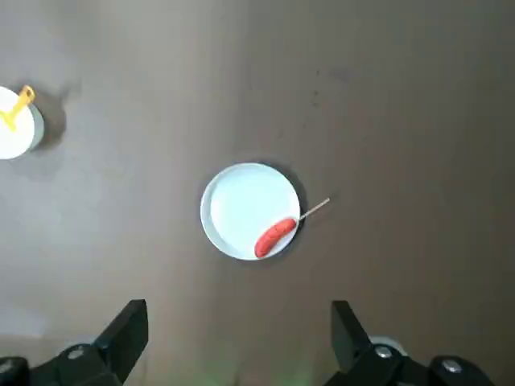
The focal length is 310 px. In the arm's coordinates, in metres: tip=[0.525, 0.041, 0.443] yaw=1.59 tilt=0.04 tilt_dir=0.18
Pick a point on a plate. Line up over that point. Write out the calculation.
Plate: at (247, 197)
Where the gripper would land: (253, 186)
Offset right in the image ≈ -0.010 m
Offset up in the image ≈ -0.020 m
Image right, in the arm's axes = (cos(yaw), sin(yaw)) = (cos(1.59), sin(1.59)) = (-0.019, 1.000)
Image up, in the arm's axes = (-sin(yaw), cos(yaw)) = (-1.000, -0.019)
Move = offset right × image right + offset up × image up = -0.010 × (-0.019, 1.000) + (-0.020) × (-1.000, -0.019) = (0.020, -0.010) m
Goal = tip + move = (0.525, 0.041) + (0.020, -0.010) = (0.545, 0.031) m
Length of the move = √(0.020² + (-0.010)²) = 0.022 m
Lined up to begin with (within 0.02 m)? 0.022 ≥ 0.02, so no
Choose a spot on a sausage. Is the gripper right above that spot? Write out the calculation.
Sausage: at (282, 228)
Where the gripper would land: (253, 186)
Offset right in the image ≈ 0.053 m
Offset up in the image ≈ -0.074 m
Image right, in the arm's axes = (cos(yaw), sin(yaw)) = (cos(1.59), sin(1.59)) = (-0.019, 1.000)
Image up, in the arm's axes = (-sin(yaw), cos(yaw)) = (-1.000, -0.019)
Move = offset right × image right + offset up × image up = 0.053 × (-0.019, 1.000) + (-0.074) × (-1.000, -0.019) = (0.073, 0.054) m
Goal = tip + move = (0.525, 0.041) + (0.073, 0.054) = (0.598, 0.095) m
Length of the move = √(0.073² + 0.054²) = 0.091 m
Lined up (within 0.02 m)? 0.091 ≥ 0.02, so no
